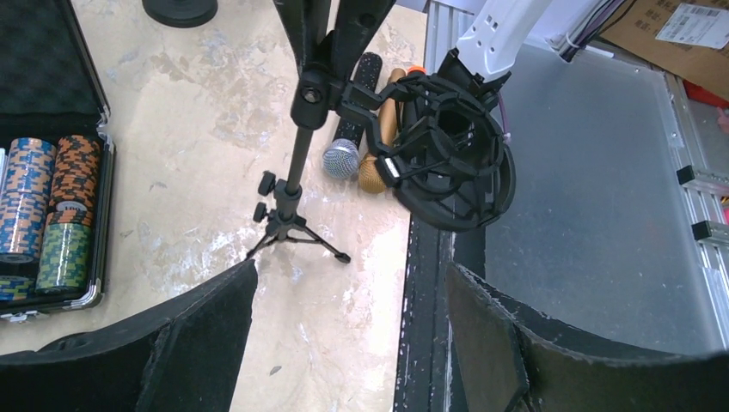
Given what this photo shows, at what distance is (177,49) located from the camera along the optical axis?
0.56 metres

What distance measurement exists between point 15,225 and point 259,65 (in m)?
0.37

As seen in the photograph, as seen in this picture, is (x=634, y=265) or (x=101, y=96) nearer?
(x=101, y=96)

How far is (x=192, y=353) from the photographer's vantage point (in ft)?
0.31

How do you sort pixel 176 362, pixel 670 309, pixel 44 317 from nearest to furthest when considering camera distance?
pixel 176 362 → pixel 44 317 → pixel 670 309

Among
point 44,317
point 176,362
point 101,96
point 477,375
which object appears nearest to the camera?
point 176,362

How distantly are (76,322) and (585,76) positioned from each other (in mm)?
917

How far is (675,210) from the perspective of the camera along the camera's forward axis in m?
0.65

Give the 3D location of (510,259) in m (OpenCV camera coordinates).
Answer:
(0.202, 0.073, 0.532)

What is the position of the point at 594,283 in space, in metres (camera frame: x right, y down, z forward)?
(0.335, 0.111, 0.547)

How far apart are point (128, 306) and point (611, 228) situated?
693 millimetres

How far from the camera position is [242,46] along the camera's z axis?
0.58 meters

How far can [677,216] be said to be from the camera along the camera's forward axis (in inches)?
25.25

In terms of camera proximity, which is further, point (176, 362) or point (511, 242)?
point (511, 242)

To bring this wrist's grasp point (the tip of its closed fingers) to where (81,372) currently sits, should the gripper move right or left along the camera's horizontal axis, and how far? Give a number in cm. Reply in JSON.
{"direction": "left", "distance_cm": 3.7}

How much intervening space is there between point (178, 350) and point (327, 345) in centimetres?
37.3

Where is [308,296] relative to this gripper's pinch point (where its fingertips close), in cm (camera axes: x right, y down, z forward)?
(-6.8, 8.3, 30.6)

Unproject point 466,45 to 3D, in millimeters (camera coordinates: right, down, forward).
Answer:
(118, -201, 452)

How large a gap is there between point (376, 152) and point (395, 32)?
1.863 ft

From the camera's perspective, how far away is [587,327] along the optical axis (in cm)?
51.5

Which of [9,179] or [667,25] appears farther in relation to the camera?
[667,25]

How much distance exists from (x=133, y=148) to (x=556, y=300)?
2.007ft

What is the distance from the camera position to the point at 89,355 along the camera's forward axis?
6.0 cm

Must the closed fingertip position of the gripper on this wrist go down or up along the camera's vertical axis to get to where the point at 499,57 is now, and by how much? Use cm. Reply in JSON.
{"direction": "up", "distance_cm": 20.3}

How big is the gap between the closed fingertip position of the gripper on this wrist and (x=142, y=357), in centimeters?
8.5

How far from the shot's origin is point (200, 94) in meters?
0.53

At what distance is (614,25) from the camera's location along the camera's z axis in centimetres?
76.8
